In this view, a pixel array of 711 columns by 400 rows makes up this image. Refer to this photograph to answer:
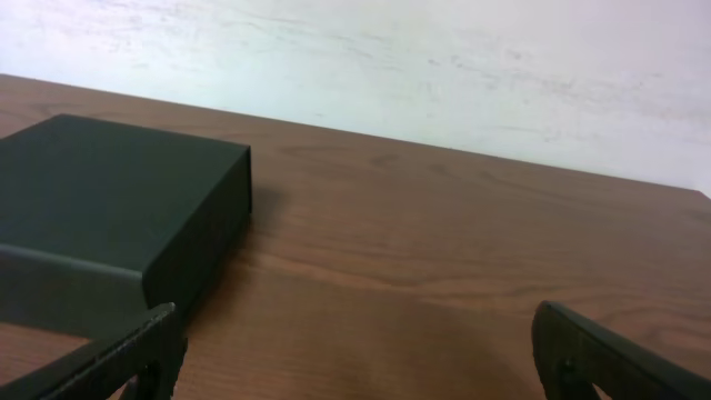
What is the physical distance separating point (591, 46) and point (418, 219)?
1.212ft

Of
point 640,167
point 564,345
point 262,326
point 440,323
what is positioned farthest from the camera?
point 640,167

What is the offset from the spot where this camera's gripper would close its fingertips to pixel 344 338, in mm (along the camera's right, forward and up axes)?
(-5, 193, -77)

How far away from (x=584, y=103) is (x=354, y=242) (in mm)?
442

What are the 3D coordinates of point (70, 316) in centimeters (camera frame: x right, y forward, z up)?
(-19.2, 24.4, -8.1)

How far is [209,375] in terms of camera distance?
0.815ft

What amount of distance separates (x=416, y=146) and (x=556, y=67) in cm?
23.7

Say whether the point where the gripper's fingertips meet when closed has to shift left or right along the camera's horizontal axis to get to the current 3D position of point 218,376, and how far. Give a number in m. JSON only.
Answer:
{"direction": "left", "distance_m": 0.093}

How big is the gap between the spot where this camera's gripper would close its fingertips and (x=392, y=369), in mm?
201

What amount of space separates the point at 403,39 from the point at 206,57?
0.330 m

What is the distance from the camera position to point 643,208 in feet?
1.735

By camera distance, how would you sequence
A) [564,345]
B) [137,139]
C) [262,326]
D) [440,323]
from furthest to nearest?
1. [137,139]
2. [440,323]
3. [262,326]
4. [564,345]

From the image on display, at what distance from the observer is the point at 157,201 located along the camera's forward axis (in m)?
0.270

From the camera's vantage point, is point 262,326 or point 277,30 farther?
point 277,30

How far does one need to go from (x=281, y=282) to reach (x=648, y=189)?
2.017 ft

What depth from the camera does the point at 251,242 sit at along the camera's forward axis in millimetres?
364

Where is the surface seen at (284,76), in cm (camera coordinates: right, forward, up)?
(-11.2, 60.2, 20.4)

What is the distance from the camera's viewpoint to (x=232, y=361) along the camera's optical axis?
259 millimetres

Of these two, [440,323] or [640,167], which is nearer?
[440,323]

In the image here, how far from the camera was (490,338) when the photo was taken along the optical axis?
11.97 inches

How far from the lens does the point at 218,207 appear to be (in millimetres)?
309

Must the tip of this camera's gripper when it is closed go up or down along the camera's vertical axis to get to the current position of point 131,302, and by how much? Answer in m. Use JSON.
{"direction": "down", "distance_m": 0.031}

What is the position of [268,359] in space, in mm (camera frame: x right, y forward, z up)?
(-62, 264, -119)

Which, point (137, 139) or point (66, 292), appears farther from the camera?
point (137, 139)

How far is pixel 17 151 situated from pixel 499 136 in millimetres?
610

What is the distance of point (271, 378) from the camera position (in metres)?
0.253

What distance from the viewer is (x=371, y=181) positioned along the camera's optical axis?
0.493m
